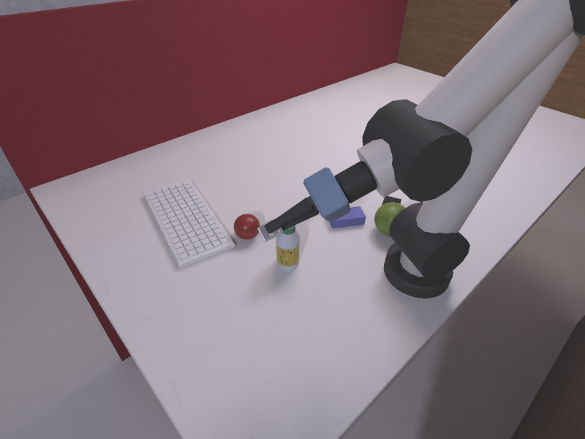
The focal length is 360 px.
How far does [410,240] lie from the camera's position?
694mm

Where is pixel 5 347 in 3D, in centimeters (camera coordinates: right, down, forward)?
(-129.3, 57.5, 163.9)

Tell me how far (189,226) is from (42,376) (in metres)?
1.235

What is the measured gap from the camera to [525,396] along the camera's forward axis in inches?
59.25

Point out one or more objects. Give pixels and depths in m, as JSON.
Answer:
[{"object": "keyboard", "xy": [187, 223], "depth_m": 0.877}, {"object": "bottle", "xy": [288, 249], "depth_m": 0.746}, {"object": "block", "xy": [350, 219], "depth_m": 0.888}]

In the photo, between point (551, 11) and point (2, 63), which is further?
point (2, 63)

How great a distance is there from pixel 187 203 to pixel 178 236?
120 millimetres

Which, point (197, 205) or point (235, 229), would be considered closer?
point (235, 229)

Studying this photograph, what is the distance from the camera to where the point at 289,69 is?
1429 mm

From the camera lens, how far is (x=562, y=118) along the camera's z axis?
1.397 m

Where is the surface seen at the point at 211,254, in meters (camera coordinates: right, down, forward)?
(-0.181, 0.079, 0.815)

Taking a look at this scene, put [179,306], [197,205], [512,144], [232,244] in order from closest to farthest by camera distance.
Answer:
1. [512,144]
2. [179,306]
3. [232,244]
4. [197,205]

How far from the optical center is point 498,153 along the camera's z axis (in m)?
0.571

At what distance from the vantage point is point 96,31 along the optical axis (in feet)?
3.050

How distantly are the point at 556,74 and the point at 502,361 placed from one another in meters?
1.503

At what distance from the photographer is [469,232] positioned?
894 mm

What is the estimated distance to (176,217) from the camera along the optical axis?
893 mm

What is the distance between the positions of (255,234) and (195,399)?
1.213 ft
